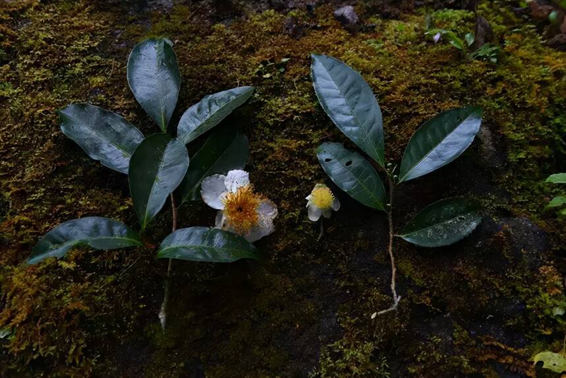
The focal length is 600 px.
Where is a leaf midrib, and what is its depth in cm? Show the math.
Position in the image: (354, 112)
Edges: (321, 62), (381, 162)
Apparent span = √((381 - 321)² + (162 - 62)²) = 117 px
Physical span ≈ 7.6 cm
Depth = focal length · physical span / apparent span = 600 · 7.6 / 117 = 39.0 cm
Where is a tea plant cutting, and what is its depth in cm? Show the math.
Position in the image: (155, 163)
Edges: (161, 324), (171, 45)
Apparent span = √((171 - 161)² + (324 - 45)²) = 279 px
Physical span ≈ 17.8 cm
Depth = focal length · physical span / apparent span = 600 · 17.8 / 279 = 38.3 cm
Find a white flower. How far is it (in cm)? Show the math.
Position in the image: (238, 205)
Edges: (207, 177), (270, 233)
Apparent span = √((270 - 207)² + (233 - 177)²) = 84 px
Physical span ≈ 5.2 cm
Depth = focal length · physical span / apparent span = 600 · 5.2 / 84 = 37.1 cm
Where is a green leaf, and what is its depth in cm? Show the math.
Position in the image: (84, 236)
Edges: (34, 247), (134, 231)
Apparent span = √((134 - 34)² + (247 - 231)²) = 101 px
Physical span ≈ 5.7 cm
Depth = focal length · physical span / apparent span = 600 · 5.7 / 101 = 33.9 cm
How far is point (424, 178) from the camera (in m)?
0.392
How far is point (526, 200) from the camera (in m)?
0.391
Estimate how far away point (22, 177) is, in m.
0.389
